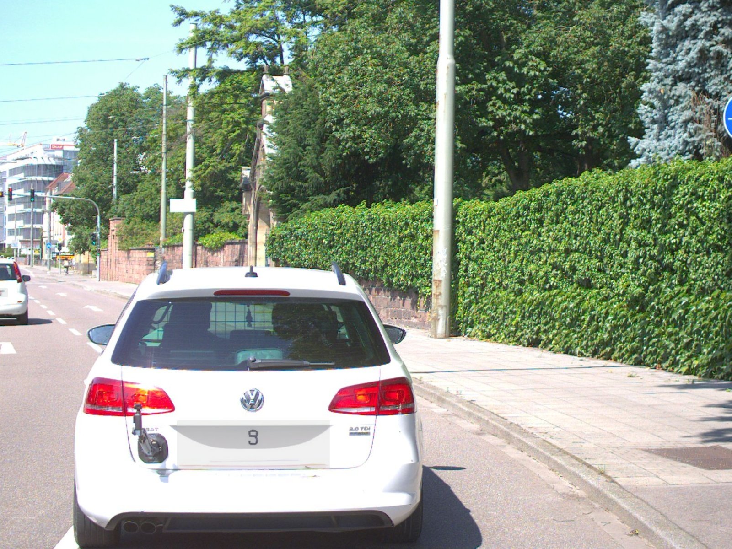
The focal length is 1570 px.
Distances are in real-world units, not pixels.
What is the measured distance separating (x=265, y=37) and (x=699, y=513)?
39425 millimetres

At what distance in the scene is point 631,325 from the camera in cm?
2005

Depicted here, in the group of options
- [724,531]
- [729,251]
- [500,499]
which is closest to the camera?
[724,531]

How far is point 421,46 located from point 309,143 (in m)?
5.54

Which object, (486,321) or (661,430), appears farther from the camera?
(486,321)

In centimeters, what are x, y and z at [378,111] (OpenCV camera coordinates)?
(31, -393, 3810)

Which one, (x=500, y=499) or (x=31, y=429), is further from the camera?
(x=31, y=429)

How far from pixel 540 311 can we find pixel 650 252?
445 cm

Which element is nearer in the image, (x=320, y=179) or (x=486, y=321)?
(x=486, y=321)

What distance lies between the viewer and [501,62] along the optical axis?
39.8 meters

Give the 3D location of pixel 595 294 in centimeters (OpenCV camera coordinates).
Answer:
(315, 28, 2152)

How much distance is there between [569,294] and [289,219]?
2222 centimetres

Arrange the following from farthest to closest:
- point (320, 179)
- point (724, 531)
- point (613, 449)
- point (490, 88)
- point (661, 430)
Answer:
point (320, 179) → point (490, 88) → point (661, 430) → point (613, 449) → point (724, 531)

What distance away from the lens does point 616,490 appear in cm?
947

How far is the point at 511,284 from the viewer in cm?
2488

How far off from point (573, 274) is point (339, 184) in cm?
2017

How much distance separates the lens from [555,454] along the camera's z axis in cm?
1132

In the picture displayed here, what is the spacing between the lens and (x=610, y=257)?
67.5 feet

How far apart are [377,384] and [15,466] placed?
446cm

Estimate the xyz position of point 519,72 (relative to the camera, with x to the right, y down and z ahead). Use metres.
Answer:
(3.84, -5.01, 39.01)

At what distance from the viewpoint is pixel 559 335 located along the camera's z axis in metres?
22.6

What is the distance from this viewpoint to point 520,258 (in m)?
24.2

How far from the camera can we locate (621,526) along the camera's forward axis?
875cm
